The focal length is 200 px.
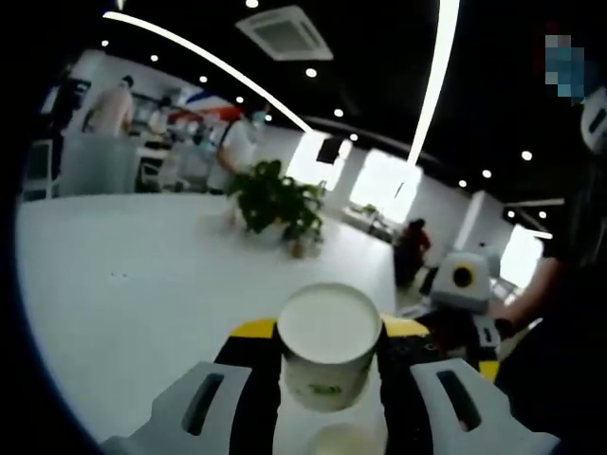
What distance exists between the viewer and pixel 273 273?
0.60m

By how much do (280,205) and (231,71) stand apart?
3765mm

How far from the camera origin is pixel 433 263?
14.701ft

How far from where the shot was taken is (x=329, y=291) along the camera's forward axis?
0.11 meters

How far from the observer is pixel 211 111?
13.036ft

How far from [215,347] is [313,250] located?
60.3 centimetres

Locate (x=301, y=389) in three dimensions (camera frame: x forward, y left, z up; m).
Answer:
(0.092, 0.013, -0.091)

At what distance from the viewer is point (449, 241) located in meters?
4.37

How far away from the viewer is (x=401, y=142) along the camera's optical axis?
13.504 ft

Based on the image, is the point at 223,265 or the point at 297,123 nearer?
the point at 223,265

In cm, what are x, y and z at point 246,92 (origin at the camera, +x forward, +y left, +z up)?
(430.7, 213.9, 389.9)

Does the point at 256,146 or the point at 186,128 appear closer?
the point at 256,146

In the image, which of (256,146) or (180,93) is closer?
(256,146)

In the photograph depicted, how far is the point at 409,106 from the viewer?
275.6cm

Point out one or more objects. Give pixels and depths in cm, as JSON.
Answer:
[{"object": "potted plant", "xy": [277, 203], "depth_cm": 68.2}, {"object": "white paper cup", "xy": [327, 364], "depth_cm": 7.5}]

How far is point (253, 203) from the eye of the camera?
68.3 centimetres

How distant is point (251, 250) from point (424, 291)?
2.70 meters

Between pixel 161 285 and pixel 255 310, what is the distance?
22.6 cm
